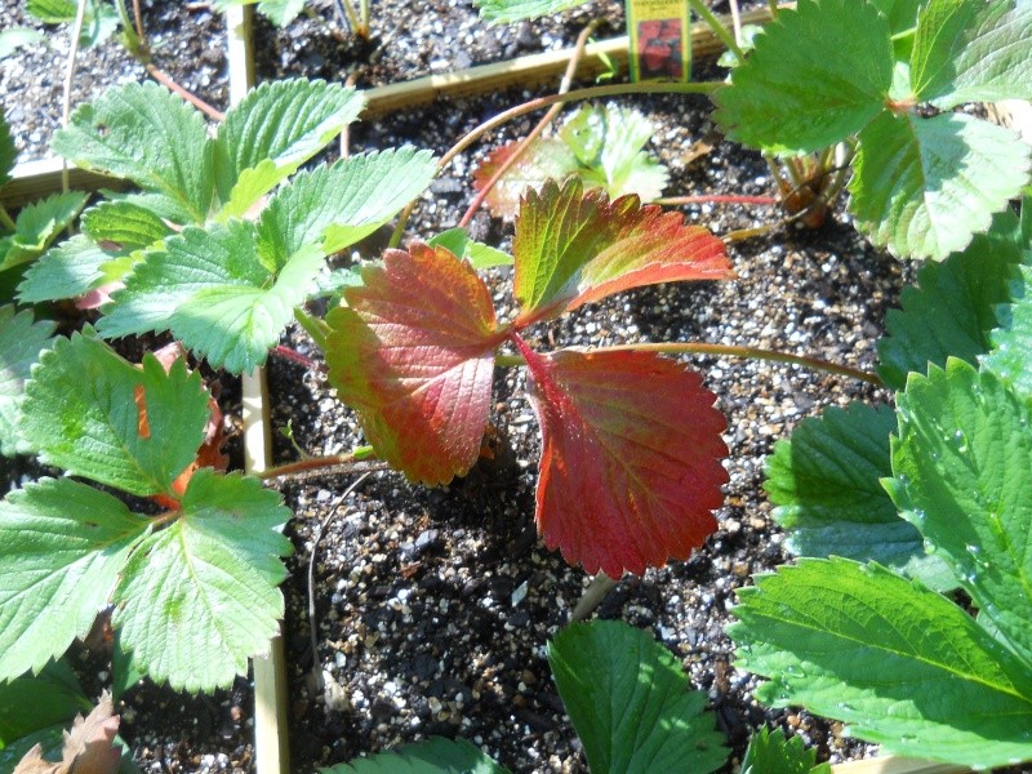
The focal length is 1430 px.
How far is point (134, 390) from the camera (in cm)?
36.4
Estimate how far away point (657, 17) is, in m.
0.470
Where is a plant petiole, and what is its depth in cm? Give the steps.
Pixel: (543, 105)
Edge pixels: (399, 216), (721, 81)
Span in pixels = sqrt((721 - 399)^2 + (216 - 81)^2) = 349 px
Actual span: about 10.7 cm
Distance from the camera = focal length * actual span / span in pixels = 1430 * 10.7 / 349 = 43.8 cm
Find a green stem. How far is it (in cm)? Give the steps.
Pixel: (723, 350)
Edge pixels: (494, 357), (877, 377)
Span in pixels = sqrt((877 - 494)^2 + (377 - 357)^2) = 384 px
Actual span: about 10.3 cm
Distance from the camera = focal length * actual span / span in pixels = 1430 * 10.3 / 384 = 38.4 cm
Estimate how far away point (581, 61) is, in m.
0.499
